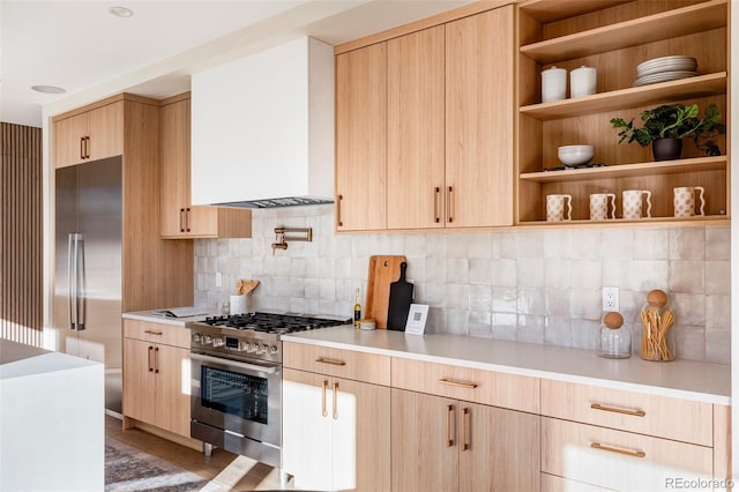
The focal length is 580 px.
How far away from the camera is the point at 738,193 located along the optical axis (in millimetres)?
1863

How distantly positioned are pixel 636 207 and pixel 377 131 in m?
1.36

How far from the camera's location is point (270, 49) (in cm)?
334

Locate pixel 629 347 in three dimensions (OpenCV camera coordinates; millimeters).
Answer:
(1110, 431, 2453)

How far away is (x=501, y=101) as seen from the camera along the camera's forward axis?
2631 millimetres

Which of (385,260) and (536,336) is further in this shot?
(385,260)

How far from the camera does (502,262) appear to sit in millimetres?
2969

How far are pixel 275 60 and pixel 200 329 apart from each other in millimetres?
1711

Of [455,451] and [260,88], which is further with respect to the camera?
[260,88]

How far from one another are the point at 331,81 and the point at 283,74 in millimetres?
278

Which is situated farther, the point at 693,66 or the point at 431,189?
the point at 431,189

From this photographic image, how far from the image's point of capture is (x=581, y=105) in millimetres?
2523

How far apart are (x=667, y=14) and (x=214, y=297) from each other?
11.7 feet

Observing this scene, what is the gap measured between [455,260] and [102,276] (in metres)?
2.80

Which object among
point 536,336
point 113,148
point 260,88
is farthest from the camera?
point 113,148

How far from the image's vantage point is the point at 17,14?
311 centimetres

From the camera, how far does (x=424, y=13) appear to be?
2.81 m

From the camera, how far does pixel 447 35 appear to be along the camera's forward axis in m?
2.81

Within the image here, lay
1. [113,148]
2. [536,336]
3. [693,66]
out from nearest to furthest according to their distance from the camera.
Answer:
[693,66], [536,336], [113,148]

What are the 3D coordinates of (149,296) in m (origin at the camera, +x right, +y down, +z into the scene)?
(-1.68, 0.38, 4.41)

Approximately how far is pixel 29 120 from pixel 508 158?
4.95 metres

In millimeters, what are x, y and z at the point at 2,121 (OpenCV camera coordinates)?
(-3555, -1204, 5582)

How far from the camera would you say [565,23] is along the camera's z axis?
2754mm
